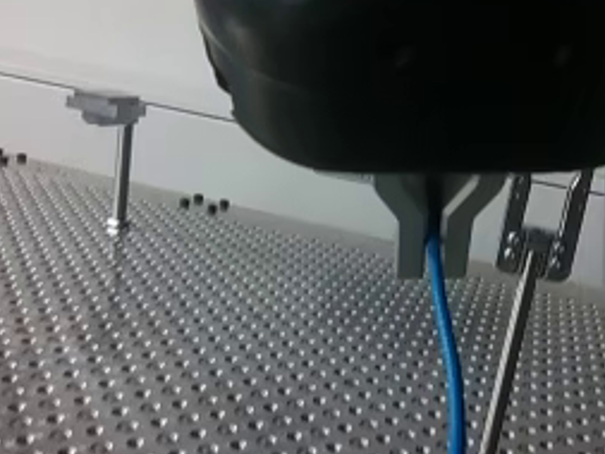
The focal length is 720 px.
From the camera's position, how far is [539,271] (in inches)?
11.82

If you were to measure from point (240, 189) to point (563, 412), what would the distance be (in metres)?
0.913

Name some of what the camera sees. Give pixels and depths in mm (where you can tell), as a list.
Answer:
- metal clip (541,242): 295 mm
- blue cable (450,362)

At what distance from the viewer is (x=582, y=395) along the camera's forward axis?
1.436 feet

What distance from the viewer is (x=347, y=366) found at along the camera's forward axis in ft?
1.413

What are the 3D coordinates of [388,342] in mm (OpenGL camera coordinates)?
(57, -76, -474)

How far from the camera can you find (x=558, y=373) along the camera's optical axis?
462mm

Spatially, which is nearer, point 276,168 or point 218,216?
point 218,216

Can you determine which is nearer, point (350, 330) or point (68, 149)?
point (350, 330)

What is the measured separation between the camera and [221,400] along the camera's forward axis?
1.226 ft

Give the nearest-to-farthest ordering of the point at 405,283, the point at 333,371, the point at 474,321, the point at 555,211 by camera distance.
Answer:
the point at 333,371, the point at 474,321, the point at 405,283, the point at 555,211

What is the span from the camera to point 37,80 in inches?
54.12

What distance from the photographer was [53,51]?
1596 millimetres

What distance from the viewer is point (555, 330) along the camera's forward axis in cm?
54.8

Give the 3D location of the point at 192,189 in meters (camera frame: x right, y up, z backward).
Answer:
(-0.191, 0.065, -1.299)

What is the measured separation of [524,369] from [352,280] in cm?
17.2

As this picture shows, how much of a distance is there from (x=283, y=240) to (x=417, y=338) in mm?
219

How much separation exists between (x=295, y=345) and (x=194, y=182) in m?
0.877
